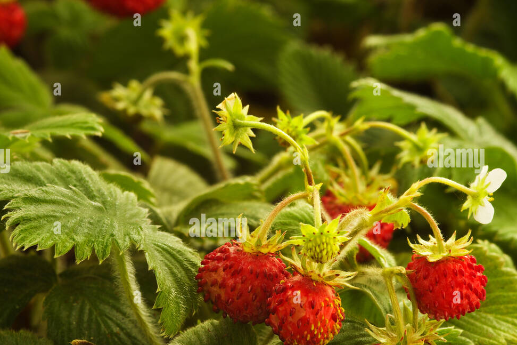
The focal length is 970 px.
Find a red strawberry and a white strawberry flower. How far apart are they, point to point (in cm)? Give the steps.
Red strawberry: pixel (240, 281), depth ≈ 15.7 cm
White strawberry flower: pixel (483, 194), depth ≈ 15.5 cm
Gap across the image ≈ 4.1 cm
Depth gap = 15.7 - 15.5 = 0.2 cm
Straight-line distance = sqrt(gap across the image^2 + depth gap^2) = sqrt(4.1^2 + 0.2^2) = 4.1 cm
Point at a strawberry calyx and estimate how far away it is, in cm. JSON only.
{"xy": [409, 334], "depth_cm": 15.6}
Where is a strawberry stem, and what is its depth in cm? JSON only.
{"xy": [395, 303], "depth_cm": 15.3}
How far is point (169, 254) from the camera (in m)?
0.17
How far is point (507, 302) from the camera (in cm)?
18.1
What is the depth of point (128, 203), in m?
0.17
